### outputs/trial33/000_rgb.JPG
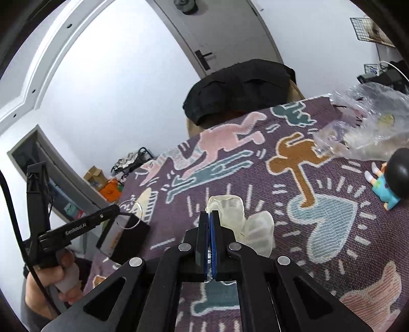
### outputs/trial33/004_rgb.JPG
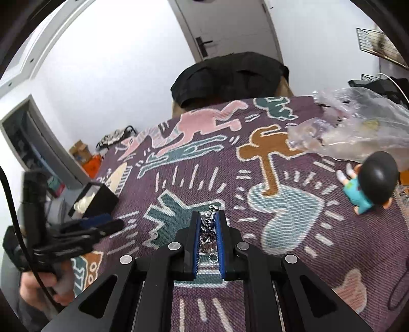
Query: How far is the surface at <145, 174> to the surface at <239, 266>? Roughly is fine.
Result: 349 millimeters
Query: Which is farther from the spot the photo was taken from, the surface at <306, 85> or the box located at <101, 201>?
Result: The surface at <306, 85>
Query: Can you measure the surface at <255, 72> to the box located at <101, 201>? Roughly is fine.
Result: 631 millimeters
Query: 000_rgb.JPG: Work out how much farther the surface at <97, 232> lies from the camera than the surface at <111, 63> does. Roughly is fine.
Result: 865 millimeters
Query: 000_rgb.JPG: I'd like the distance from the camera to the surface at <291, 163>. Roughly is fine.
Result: 266 millimeters
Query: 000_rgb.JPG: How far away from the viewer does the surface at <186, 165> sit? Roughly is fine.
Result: 455 millimeters
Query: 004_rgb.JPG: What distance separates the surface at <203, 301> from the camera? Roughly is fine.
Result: 142 millimeters
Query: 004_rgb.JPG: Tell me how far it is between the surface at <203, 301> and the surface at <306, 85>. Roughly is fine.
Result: 1489 millimeters
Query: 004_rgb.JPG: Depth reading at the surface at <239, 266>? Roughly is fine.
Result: 64 millimeters
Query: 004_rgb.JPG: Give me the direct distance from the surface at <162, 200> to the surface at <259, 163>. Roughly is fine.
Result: 188 millimeters
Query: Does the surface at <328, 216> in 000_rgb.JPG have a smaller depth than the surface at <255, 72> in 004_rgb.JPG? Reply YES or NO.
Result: YES
